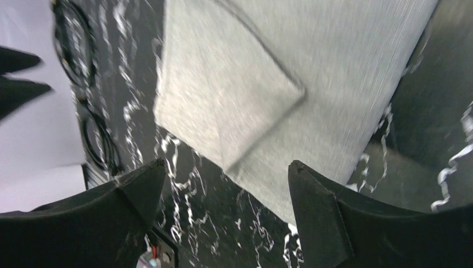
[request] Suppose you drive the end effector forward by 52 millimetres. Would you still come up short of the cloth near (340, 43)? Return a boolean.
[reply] true
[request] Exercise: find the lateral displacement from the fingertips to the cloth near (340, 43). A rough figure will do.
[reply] 84 millimetres to the right
